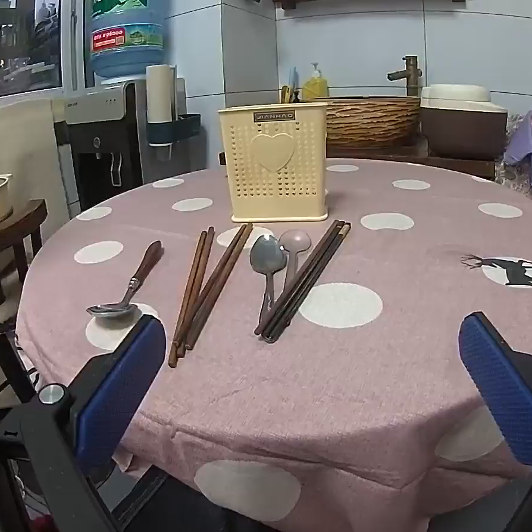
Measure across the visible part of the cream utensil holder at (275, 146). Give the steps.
True span ≈ 12.8 cm
Edge pixels: (227, 166), (324, 161)
Span in the image = √((324 − 227)² + (166 − 161)²) = 97 px
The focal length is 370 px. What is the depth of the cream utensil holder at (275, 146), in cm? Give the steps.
Distance = focal length × true span ÷ span in the image = 370 × 12.8 ÷ 97 = 48.8 cm
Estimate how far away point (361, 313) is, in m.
0.285
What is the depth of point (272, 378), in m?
0.218
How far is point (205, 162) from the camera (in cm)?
119.1
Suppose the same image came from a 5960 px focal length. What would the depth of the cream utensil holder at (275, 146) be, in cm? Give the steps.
Distance = focal length × true span ÷ span in the image = 5960 × 12.8 ÷ 97 = 786.5 cm
